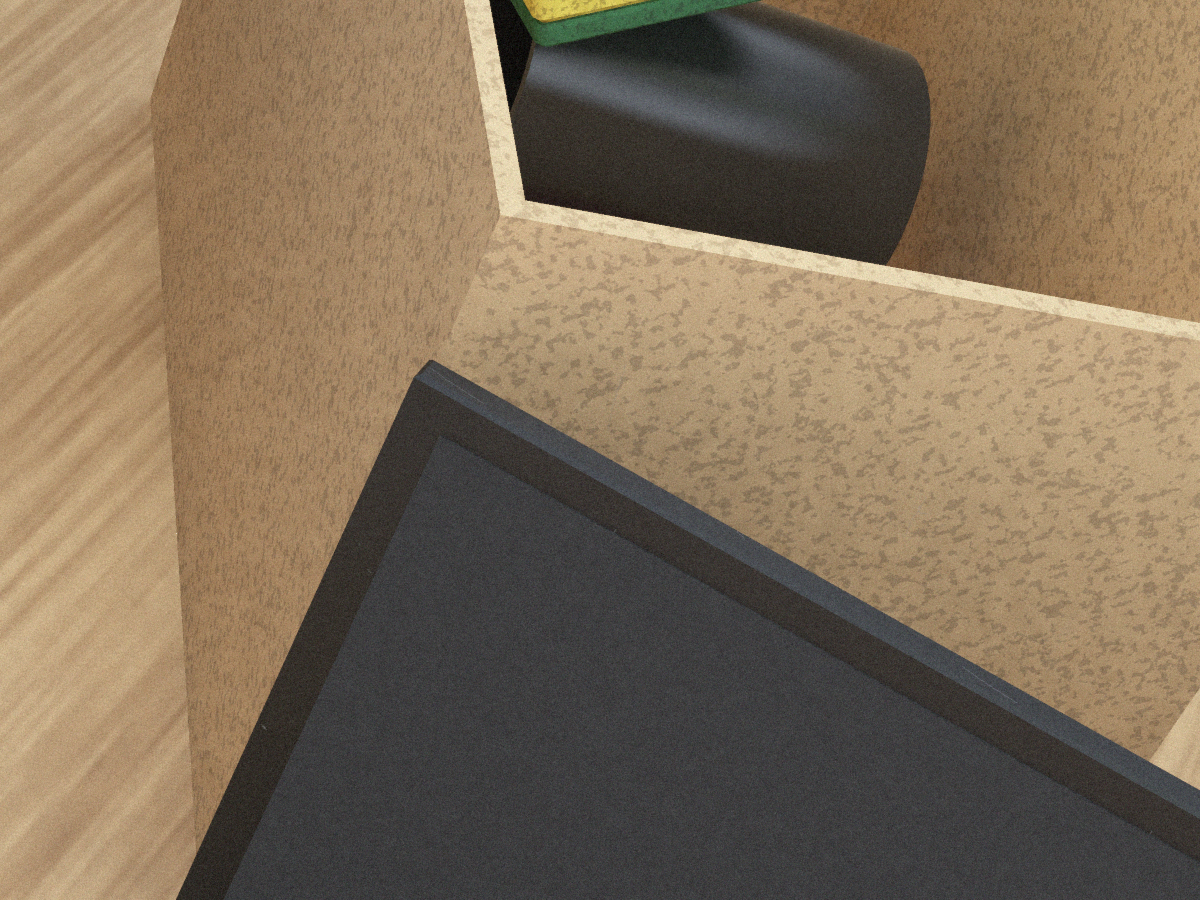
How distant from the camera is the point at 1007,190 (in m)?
0.865

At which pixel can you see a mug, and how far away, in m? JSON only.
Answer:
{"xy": [724, 127], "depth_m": 0.821}

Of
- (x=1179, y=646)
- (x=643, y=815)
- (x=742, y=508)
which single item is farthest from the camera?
(x=1179, y=646)

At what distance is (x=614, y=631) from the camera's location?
2.012ft

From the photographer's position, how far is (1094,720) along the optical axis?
0.749 m

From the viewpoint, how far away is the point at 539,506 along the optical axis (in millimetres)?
607

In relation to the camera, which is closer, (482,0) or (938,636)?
(482,0)

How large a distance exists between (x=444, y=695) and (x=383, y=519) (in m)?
0.038

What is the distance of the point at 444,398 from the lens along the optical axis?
0.604 meters

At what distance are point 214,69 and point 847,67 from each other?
0.172m

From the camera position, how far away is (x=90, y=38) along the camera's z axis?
38.48 inches

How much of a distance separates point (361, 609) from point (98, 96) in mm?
370

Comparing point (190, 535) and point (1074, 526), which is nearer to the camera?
point (1074, 526)

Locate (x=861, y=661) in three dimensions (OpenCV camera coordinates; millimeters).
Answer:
(47, 38, 600)

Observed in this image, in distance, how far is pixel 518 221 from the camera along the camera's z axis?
2.031 ft

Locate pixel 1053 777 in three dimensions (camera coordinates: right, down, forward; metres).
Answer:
(0.082, 0.059, 0.597)

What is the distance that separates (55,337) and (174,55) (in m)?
0.105

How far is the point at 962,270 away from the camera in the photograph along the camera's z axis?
88.4 cm
